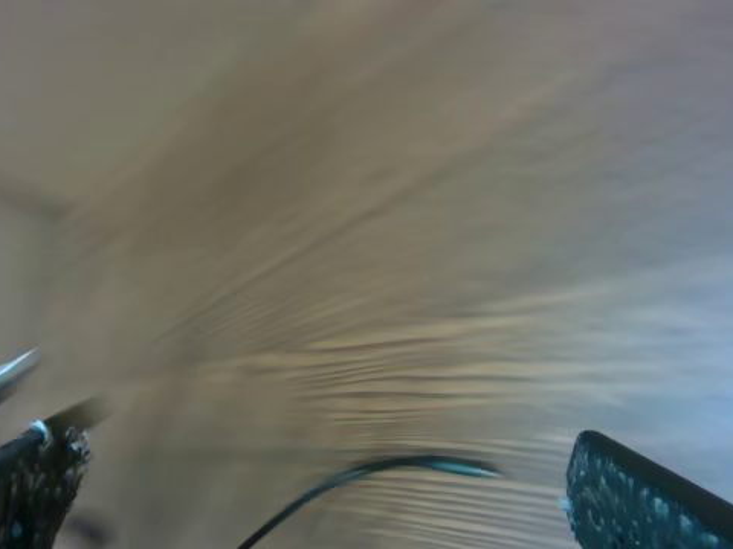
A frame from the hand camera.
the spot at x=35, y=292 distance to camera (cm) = 89.8
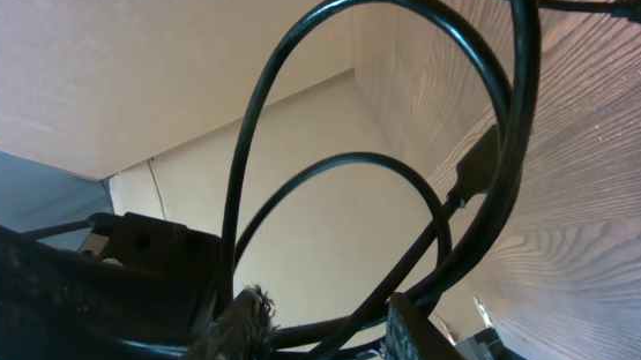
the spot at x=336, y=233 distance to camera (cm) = 100.9
